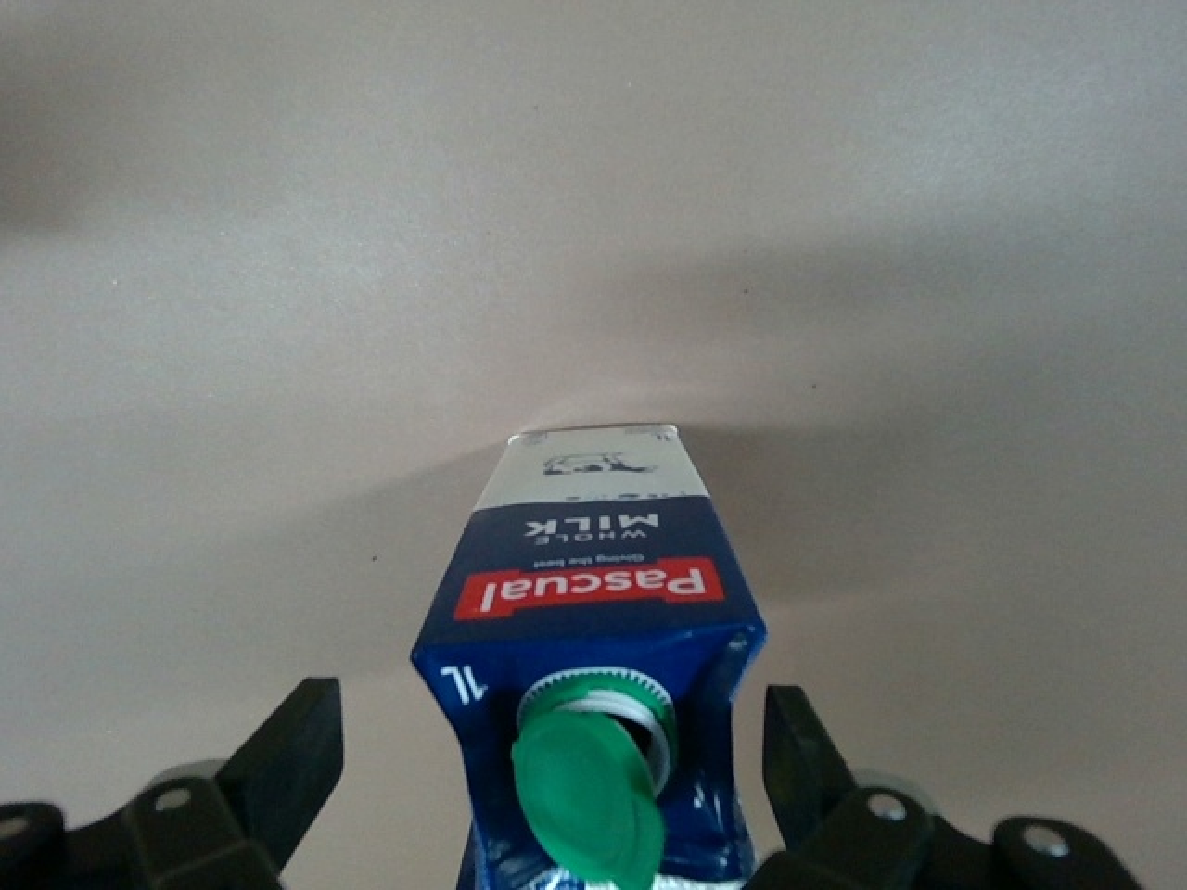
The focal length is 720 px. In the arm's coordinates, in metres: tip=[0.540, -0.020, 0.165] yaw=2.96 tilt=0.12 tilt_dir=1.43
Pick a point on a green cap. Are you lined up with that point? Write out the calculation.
Green cap: at (583, 779)
Where the gripper would land: (554, 724)
Offset right in the image ≈ 0.007 m
Offset up in the image ≈ 0.013 m, after correcting for the viewing angle (in raw pixels, the point is below the landing spot)
Image right, in the arm's axes = (cos(yaw), sin(yaw)) = (cos(2.96), sin(2.96)) = (-0.984, 0.181)
Image up, in the arm's axes = (-sin(yaw), cos(yaw)) = (-0.181, -0.984)
Move = offset right · image right + offset up · image up = 0.007 · (-0.984, 0.181) + 0.013 · (-0.181, -0.984) = (-0.009, -0.012) m
Target = tip + move = (0.540, -0.020) + (-0.009, -0.012) = (0.531, -0.032) m
Length of the move = √((-0.009)² + (-0.012)²) = 0.015 m
Lined up (within 0.02 m)? 0.015 < 0.02, so yes
